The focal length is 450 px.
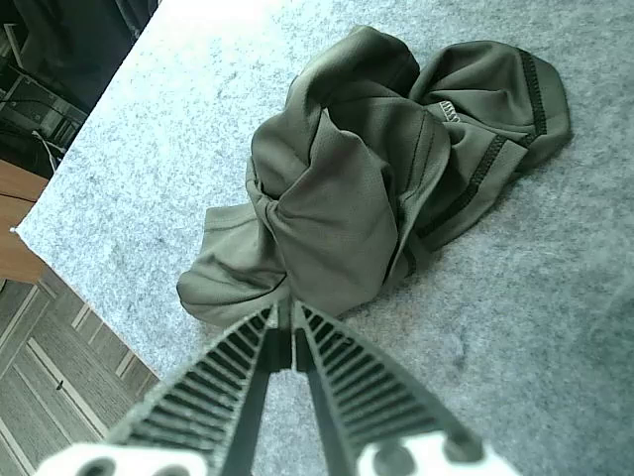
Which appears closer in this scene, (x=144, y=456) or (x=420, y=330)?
(x=144, y=456)

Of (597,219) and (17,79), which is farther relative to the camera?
(17,79)

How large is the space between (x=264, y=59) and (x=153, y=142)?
0.120 m

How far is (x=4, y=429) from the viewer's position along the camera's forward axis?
129.2 cm

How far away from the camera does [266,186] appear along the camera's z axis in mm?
250

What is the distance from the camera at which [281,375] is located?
0.937ft

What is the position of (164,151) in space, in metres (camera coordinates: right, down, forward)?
(-0.127, -0.074, 0.378)

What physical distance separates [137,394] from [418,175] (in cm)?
111.9

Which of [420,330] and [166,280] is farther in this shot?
[166,280]

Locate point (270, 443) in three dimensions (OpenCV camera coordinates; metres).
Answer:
(-0.027, 0.126, 0.277)

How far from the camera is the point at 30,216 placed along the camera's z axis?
1.396ft

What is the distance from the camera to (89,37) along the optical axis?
690 mm

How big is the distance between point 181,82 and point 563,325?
13.54 inches

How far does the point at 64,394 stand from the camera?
123.6 cm

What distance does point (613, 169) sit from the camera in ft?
0.792

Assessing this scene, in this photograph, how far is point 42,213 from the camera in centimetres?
42.0

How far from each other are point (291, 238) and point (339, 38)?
0.180 metres

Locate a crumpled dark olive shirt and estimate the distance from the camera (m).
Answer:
(376, 169), 0.222 m
